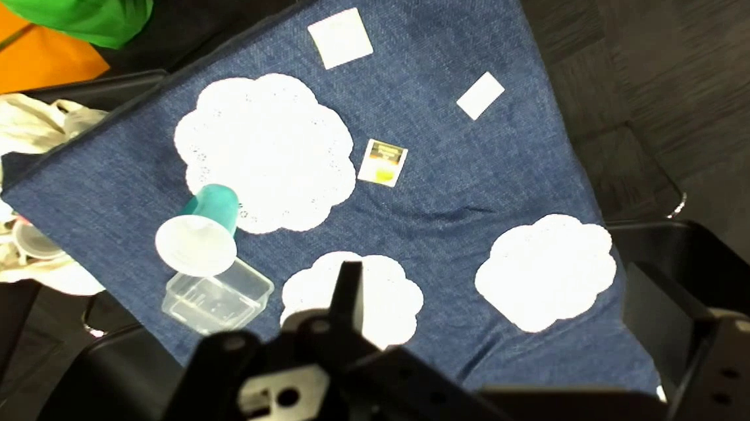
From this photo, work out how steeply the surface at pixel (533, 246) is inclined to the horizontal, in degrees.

1

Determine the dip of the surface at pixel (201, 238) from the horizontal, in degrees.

4

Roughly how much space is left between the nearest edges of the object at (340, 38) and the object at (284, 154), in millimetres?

38

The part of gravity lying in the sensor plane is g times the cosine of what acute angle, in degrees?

59

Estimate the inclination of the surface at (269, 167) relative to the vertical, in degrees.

89

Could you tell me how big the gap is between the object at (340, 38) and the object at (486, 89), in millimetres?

137

